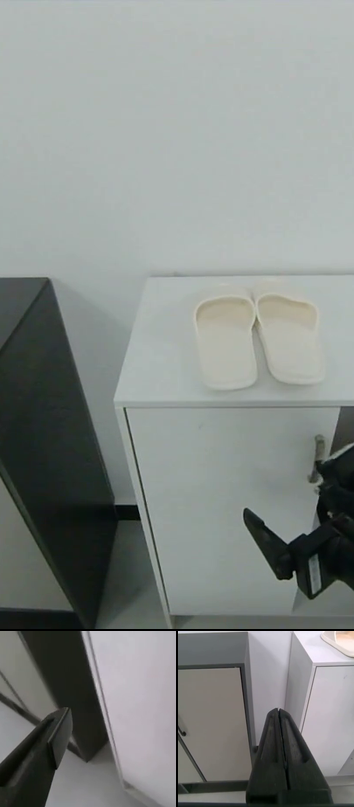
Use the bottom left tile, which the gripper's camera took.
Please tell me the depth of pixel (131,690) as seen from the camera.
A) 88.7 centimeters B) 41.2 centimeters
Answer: B
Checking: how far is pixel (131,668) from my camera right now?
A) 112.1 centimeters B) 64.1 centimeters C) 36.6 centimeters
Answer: C
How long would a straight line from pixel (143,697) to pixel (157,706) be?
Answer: 2.8 centimeters.
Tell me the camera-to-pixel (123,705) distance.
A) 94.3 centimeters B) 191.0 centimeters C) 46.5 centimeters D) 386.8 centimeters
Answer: C
